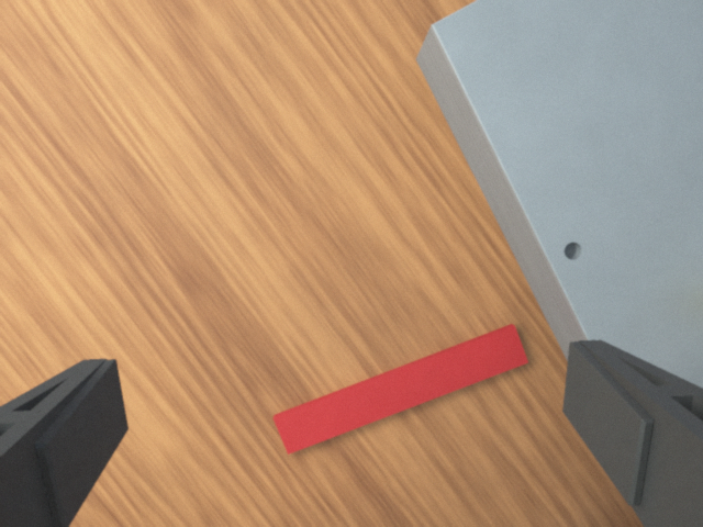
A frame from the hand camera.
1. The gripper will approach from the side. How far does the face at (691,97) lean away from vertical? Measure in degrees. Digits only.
90
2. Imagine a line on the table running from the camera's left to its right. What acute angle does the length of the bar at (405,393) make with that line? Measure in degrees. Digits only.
21
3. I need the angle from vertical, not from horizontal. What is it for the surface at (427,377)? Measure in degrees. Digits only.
90
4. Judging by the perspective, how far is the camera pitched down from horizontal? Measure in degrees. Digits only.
85
